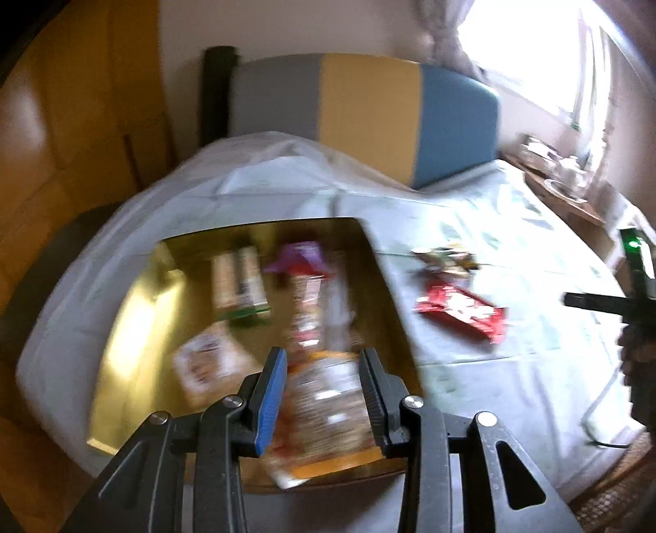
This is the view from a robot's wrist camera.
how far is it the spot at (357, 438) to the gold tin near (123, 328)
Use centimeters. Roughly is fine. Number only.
24
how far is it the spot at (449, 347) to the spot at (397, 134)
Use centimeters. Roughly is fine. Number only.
85
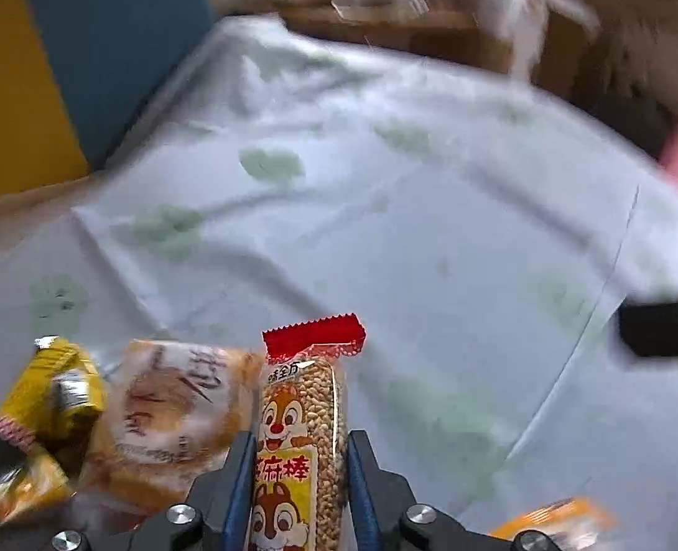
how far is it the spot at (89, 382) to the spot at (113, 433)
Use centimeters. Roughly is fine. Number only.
3
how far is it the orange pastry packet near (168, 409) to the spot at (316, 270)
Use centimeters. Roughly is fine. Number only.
11
